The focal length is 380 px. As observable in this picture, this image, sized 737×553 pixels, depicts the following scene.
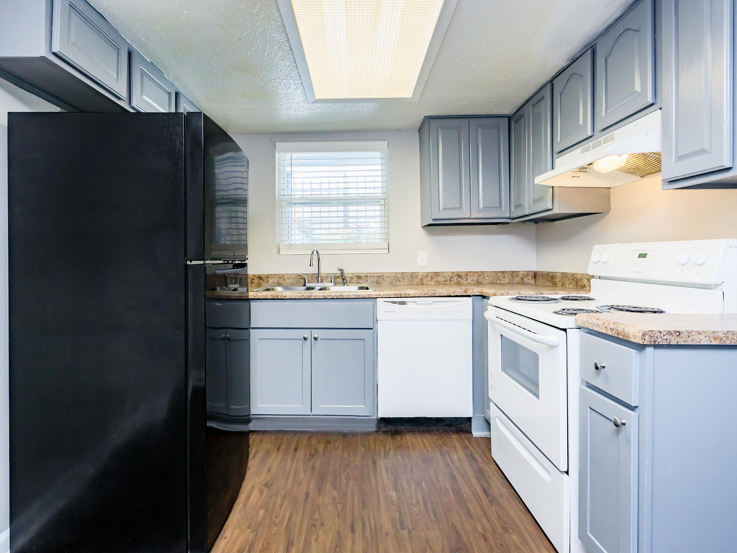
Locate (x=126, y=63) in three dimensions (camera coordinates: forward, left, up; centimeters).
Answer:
(175, 108, 95)

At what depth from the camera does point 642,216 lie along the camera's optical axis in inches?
74.3

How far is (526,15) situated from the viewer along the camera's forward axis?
158 cm

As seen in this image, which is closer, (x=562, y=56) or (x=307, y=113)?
(x=562, y=56)

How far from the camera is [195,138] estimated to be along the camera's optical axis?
1.41 metres

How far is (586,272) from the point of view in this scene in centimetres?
238

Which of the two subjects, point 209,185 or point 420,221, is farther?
point 420,221

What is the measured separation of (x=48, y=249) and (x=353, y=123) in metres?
2.03

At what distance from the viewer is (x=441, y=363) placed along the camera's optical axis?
2.41 m

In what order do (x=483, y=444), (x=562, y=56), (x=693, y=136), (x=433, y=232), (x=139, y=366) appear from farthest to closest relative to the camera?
(x=433, y=232) > (x=483, y=444) > (x=562, y=56) > (x=139, y=366) > (x=693, y=136)

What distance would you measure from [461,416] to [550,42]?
213 cm

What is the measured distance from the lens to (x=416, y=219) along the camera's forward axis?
308 centimetres

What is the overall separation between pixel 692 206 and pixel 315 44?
5.98ft

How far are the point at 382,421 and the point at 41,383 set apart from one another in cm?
182

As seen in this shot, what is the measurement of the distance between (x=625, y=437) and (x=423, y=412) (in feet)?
4.76

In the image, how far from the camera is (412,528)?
5.18 feet

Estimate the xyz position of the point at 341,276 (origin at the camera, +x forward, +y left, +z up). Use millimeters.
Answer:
(3008, 205, -3)

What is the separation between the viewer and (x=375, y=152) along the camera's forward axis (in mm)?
3061

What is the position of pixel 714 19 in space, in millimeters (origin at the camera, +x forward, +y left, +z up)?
(1117, -1037, 770)

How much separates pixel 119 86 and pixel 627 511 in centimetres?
242

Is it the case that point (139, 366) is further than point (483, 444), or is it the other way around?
point (483, 444)

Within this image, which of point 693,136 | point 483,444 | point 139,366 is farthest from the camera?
point 483,444

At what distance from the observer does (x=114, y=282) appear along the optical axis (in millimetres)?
1434
